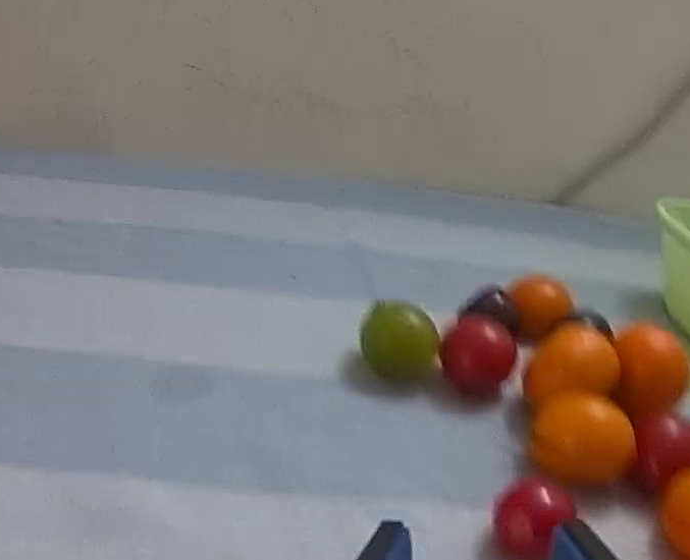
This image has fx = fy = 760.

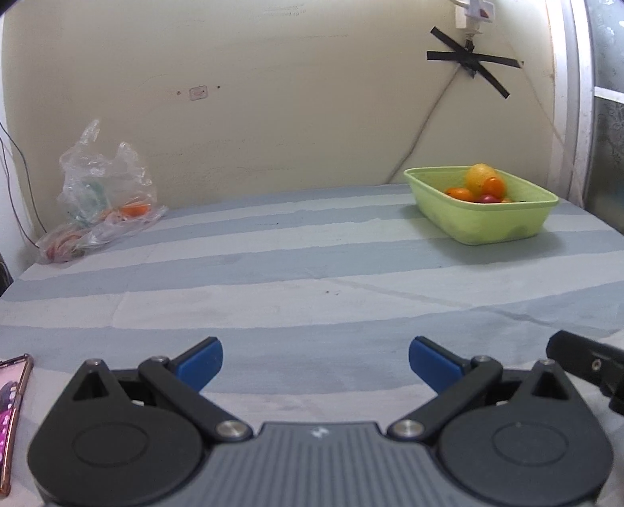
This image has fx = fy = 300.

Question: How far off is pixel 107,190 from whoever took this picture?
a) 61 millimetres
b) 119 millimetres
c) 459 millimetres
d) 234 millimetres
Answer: c

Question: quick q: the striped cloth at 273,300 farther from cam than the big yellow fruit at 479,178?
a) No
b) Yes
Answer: a

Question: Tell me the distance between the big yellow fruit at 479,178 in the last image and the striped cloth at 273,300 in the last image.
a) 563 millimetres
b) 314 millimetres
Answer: b

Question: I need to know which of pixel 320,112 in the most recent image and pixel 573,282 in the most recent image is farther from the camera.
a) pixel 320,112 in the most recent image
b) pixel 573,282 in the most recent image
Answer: a

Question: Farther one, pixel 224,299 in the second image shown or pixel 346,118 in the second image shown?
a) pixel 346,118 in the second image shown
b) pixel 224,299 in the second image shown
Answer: a

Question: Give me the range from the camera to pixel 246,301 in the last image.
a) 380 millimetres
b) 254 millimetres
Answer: b

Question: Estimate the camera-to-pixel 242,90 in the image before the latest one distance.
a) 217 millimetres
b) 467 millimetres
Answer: b

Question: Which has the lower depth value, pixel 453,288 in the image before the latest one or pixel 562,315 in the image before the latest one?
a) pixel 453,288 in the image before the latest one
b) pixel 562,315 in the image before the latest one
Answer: b

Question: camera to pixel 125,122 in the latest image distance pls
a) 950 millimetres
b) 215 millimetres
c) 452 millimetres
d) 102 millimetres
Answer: c

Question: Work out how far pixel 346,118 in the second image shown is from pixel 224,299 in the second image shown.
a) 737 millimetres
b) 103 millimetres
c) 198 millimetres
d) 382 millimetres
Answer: d

